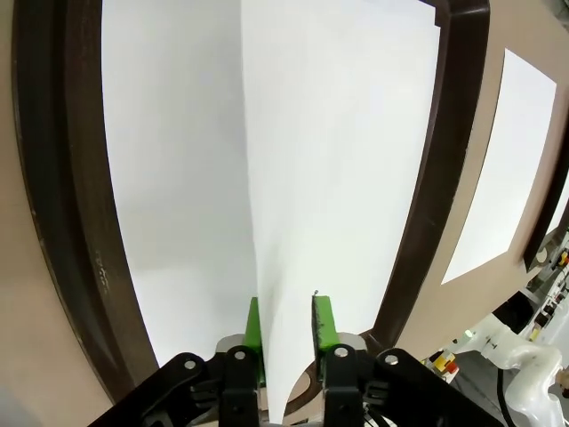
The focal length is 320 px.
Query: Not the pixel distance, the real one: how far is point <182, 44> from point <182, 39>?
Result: Around 0.2 centimetres.
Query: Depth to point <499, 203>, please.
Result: About 36.6 centimetres from the camera.
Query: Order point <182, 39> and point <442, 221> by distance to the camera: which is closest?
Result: That would be point <182, 39>.
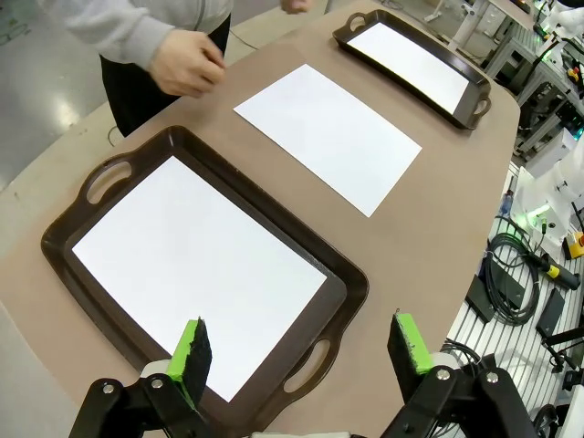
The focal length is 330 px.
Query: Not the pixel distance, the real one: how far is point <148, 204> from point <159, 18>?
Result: Around 37.8 centimetres.
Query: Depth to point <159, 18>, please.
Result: About 51.9 centimetres from the camera.
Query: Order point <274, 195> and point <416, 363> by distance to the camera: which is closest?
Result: That would be point <416, 363>.
